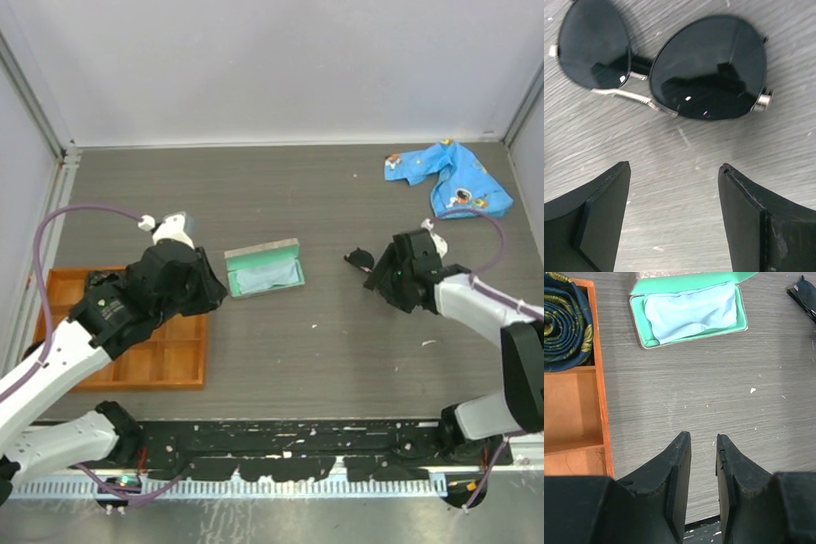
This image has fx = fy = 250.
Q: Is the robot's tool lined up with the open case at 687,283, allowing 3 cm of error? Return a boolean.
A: True
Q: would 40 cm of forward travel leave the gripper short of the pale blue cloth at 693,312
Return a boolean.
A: False
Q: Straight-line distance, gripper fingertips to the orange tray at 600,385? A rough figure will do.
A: Distance is 16 cm.
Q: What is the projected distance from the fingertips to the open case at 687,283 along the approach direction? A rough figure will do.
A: 22 cm.
